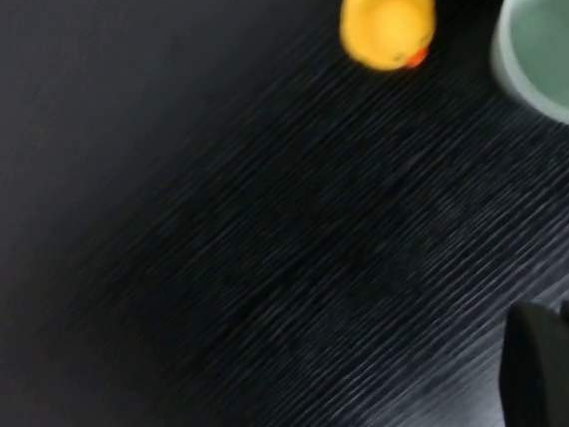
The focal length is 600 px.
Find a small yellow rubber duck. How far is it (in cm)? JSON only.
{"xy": [389, 17], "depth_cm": 29.6}
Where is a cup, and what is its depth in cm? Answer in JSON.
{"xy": [565, 35], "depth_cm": 31.6}
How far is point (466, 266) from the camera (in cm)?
32.7
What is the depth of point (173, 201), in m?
0.342
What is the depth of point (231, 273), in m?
0.341
